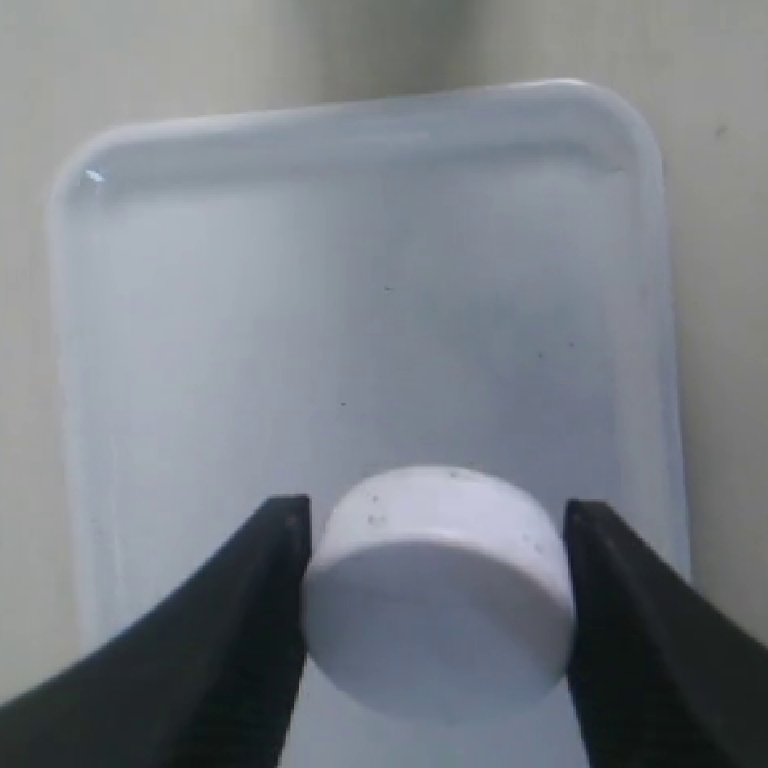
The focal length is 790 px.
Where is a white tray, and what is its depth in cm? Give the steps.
Position in the image: (316, 300)
Endpoints: (65, 390), (671, 326)
Size in pixels = √((671 − 65)² + (390 − 326)²) = 609 px
Real size ≈ 19.2 cm
Distance from the camera = focal length × real size ÷ size in pixels = 790 × 19.2 ÷ 609 = 24.9 cm
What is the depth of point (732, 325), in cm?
24.7
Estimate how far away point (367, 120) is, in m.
0.244
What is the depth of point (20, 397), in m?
0.257
